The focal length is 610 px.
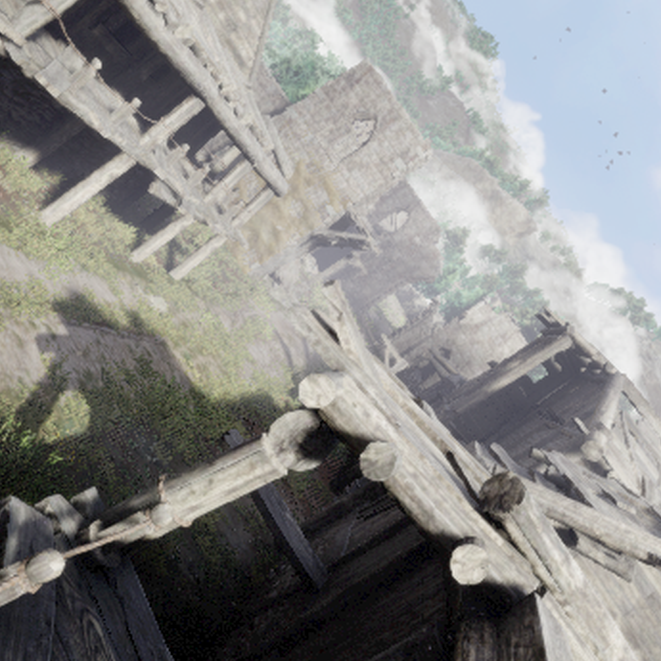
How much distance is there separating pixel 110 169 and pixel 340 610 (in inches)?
432

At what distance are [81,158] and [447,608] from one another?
15425 mm

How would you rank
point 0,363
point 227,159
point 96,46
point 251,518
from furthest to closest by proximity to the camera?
point 227,159, point 251,518, point 96,46, point 0,363

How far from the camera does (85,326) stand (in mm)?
13315

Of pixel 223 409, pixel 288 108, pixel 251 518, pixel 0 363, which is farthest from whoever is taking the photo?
pixel 288 108

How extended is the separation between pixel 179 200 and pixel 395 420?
42.2 feet

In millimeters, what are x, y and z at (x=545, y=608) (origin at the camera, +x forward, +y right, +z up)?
(5249, 1727, -2146)

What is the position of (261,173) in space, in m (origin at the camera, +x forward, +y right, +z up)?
(19.03, -2.17, 5.07)

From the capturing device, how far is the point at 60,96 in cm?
1150

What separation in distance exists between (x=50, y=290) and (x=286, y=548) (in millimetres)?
7018

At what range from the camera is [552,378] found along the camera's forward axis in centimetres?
2710

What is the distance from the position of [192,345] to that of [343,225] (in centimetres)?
1789

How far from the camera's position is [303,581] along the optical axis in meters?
9.66

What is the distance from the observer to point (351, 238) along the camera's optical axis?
102 feet

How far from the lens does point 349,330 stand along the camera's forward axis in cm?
687

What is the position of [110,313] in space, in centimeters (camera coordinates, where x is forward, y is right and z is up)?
(1466, -504, 53)

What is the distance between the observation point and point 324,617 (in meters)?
7.99

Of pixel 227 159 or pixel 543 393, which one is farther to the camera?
pixel 543 393

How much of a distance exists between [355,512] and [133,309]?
7406 millimetres

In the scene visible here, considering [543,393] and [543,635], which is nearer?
[543,635]

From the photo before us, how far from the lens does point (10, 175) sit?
1438cm

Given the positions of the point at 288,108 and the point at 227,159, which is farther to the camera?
the point at 288,108

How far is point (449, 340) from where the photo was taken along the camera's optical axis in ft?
176
